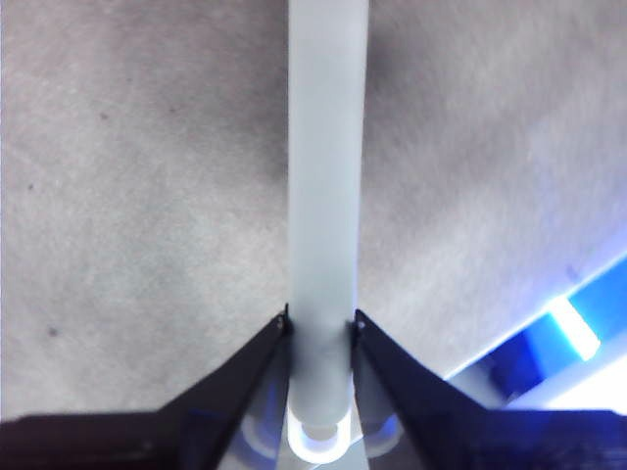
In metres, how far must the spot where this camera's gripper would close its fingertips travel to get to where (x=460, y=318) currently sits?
0.133

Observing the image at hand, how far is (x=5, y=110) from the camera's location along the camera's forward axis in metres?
0.288

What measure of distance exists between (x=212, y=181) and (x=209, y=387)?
18.9 centimetres

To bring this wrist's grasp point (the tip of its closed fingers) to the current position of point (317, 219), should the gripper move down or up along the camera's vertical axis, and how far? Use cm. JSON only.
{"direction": "up", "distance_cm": 3.1}

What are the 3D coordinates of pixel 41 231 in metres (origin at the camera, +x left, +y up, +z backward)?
(0.183, 0.003, -0.293)

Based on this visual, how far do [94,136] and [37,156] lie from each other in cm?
4.5

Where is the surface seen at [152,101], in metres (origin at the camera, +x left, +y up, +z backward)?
(0.100, 0.079, -0.264)

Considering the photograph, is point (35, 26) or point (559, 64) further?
point (35, 26)

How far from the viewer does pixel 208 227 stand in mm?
266

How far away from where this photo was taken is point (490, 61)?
220 mm

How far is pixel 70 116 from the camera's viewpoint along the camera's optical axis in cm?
27.8

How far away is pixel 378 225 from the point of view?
0.244 metres

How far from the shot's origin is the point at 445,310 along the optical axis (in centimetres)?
24.2

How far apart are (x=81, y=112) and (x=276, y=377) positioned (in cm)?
24.1

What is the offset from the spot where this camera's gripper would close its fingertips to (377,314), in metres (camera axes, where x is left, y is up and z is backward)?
(-0.032, -0.018, -0.118)

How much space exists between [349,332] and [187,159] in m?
0.183

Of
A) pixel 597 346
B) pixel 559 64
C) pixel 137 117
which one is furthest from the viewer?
pixel 137 117

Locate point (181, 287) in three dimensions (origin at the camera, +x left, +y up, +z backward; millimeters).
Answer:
(86, -32, -276)

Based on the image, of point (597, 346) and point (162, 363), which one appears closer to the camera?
point (597, 346)

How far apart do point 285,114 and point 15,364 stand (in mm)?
260

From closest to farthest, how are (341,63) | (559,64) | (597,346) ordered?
(341,63) → (559,64) → (597,346)

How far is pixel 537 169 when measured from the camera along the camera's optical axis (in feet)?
0.729

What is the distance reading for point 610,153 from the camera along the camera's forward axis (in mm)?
214

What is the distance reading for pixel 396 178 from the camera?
238 mm

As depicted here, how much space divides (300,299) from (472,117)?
0.157m

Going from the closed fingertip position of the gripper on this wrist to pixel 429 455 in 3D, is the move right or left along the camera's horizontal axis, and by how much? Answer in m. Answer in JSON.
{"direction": "right", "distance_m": 0.017}

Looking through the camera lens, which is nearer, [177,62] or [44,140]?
[177,62]
